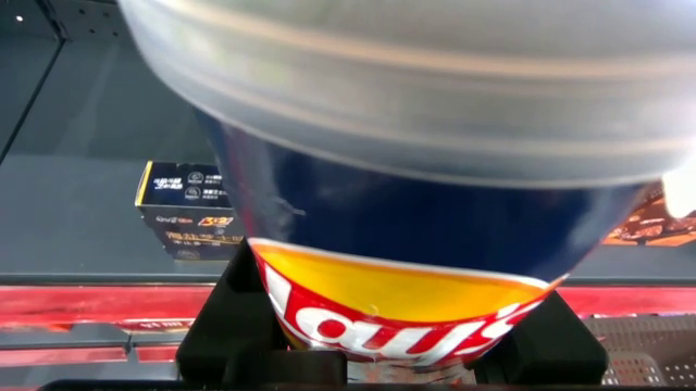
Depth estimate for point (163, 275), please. 299 mm
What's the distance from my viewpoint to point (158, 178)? 233 mm
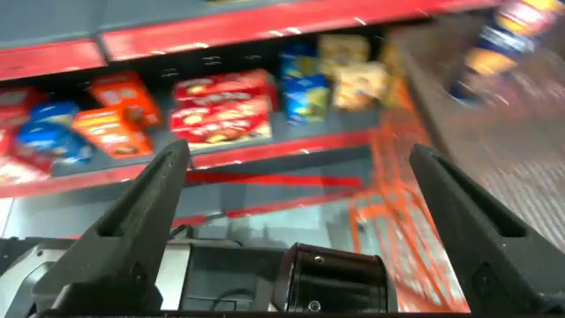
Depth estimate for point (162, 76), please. 769 mm
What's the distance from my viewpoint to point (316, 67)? 727 mm
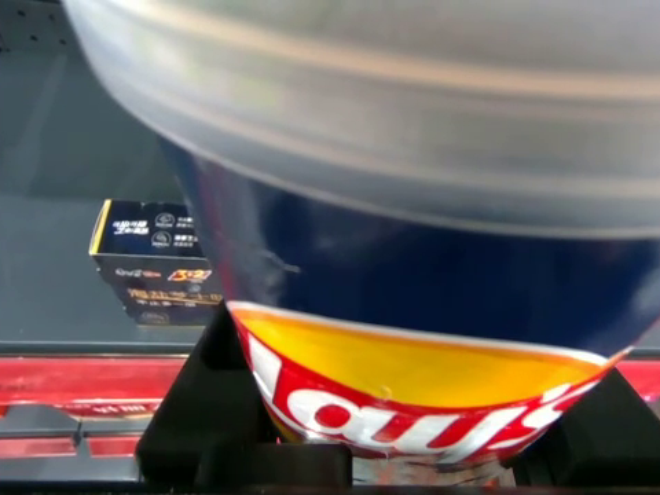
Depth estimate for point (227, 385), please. 83 mm
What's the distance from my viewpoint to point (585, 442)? 70 mm
